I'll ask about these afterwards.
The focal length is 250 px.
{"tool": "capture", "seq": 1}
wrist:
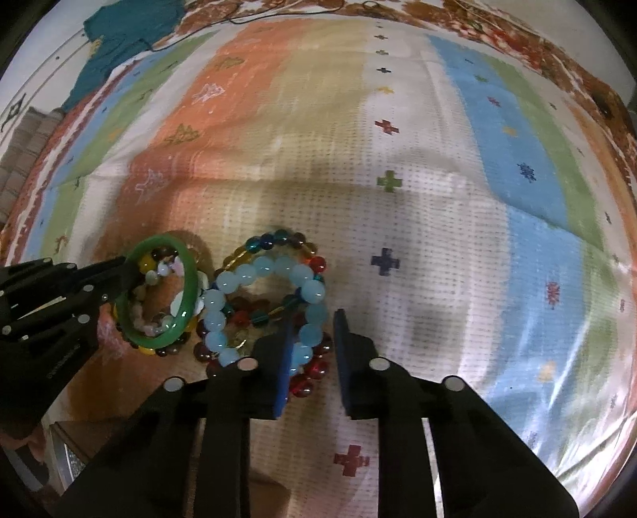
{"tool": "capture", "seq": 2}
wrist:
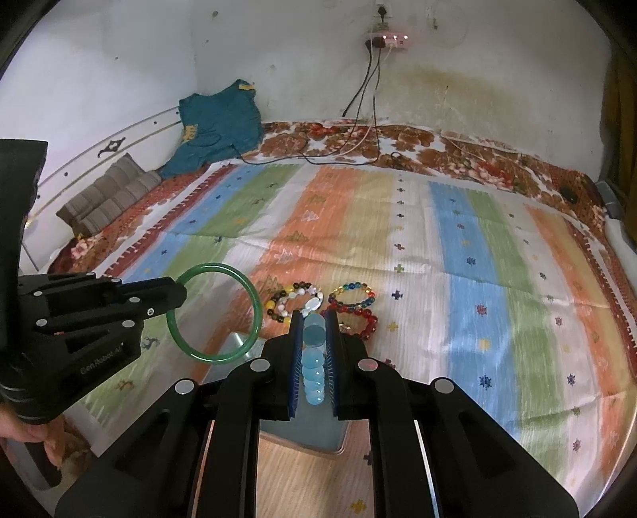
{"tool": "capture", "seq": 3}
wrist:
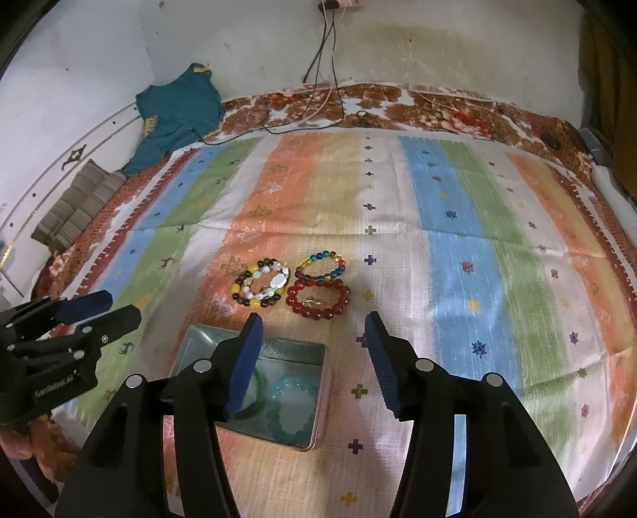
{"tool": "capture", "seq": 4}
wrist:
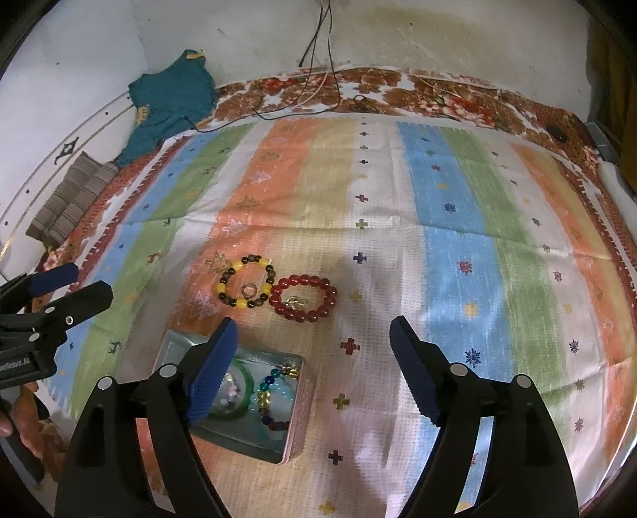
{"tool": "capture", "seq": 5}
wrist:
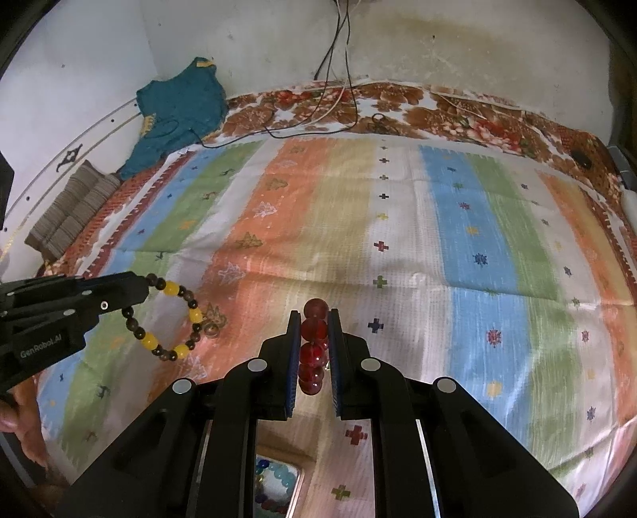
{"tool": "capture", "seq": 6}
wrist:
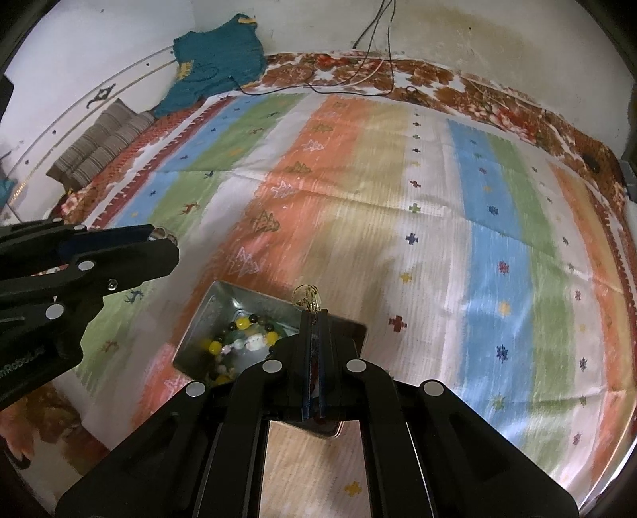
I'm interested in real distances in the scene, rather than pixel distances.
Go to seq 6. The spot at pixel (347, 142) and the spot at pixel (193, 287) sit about 14.1 inches from each other.
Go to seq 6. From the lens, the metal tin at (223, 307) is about 8.7 inches away.
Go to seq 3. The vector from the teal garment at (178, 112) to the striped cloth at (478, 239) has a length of 42.4 inches.
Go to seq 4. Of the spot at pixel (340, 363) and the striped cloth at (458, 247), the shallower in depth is the spot at pixel (340, 363).
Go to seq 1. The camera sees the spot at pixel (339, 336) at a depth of 3.9 inches.
